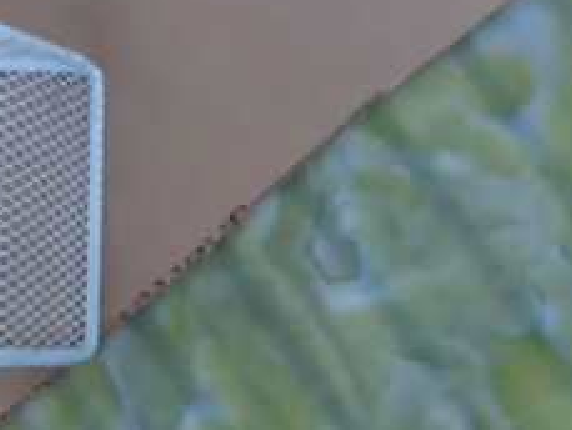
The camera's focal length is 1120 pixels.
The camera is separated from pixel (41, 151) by 40.5 cm.
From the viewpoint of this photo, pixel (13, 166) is 38.5 cm away.
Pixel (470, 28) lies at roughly 45.6 cm from the camera.
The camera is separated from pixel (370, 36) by 44.7 cm.
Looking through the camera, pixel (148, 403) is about 42.6 cm away.
